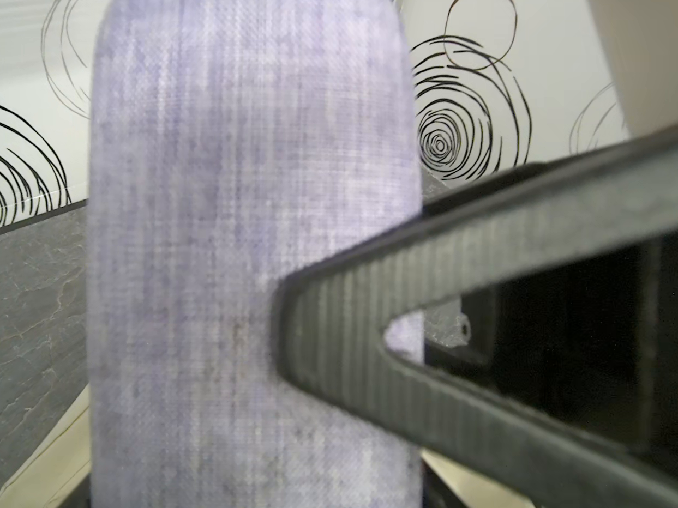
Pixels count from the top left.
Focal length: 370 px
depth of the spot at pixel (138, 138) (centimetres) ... 5.4
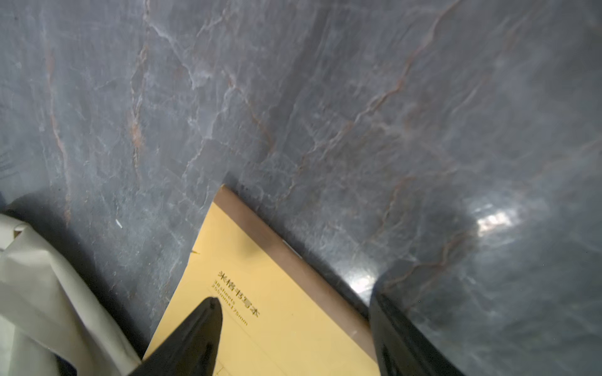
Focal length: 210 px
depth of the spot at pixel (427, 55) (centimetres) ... 6.6
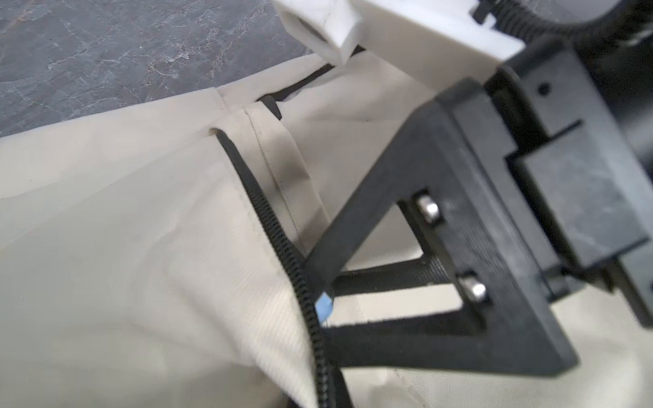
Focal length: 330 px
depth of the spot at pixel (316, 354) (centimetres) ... 9.1
